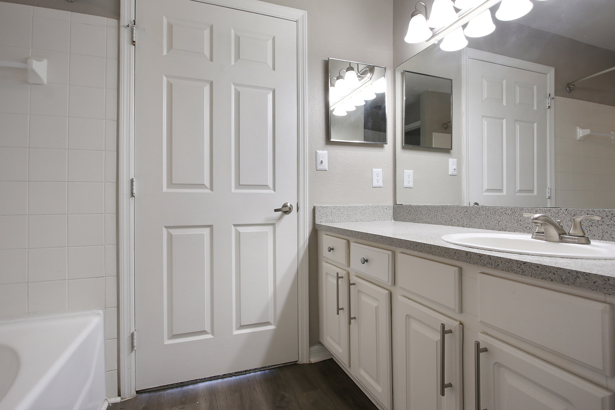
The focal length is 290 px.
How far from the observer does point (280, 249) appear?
163cm

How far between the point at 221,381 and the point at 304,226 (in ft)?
2.98

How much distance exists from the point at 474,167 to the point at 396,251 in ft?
2.16

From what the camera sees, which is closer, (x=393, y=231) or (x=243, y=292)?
(x=393, y=231)

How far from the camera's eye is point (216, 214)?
1522mm

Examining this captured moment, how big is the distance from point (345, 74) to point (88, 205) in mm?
1532

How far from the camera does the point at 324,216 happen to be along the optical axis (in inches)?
67.7

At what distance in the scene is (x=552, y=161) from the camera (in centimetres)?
107

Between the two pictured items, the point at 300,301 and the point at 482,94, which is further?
the point at 300,301

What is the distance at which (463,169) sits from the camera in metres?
1.45

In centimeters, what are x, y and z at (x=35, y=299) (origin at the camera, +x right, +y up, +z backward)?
(-119, -42, -129)

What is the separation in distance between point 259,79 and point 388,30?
3.17ft

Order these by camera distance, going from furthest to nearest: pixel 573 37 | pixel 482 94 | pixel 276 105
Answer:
pixel 276 105 > pixel 482 94 > pixel 573 37

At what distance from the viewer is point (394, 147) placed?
6.27 feet

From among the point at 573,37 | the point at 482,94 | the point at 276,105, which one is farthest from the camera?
the point at 276,105

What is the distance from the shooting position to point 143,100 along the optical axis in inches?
56.0

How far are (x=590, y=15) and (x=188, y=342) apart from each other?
2073 millimetres

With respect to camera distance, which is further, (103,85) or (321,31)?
(321,31)

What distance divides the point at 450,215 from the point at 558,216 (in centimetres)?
48

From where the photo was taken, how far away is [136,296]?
1.41 meters

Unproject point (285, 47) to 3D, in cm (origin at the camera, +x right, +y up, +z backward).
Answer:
(-13, 89, -165)

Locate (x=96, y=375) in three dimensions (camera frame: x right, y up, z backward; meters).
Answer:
(-0.91, -0.74, -1.27)

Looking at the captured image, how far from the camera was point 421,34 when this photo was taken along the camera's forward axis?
1547 mm
